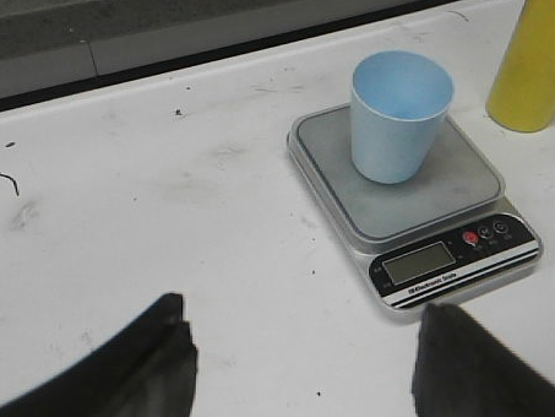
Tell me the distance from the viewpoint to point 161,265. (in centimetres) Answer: 47.2 centimetres
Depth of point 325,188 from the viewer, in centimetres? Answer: 47.7 centimetres
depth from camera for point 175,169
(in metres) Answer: 0.534 metres
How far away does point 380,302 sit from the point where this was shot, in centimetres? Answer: 43.2 centimetres
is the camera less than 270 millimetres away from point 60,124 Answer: no
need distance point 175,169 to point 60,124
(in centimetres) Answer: 12.0 centimetres
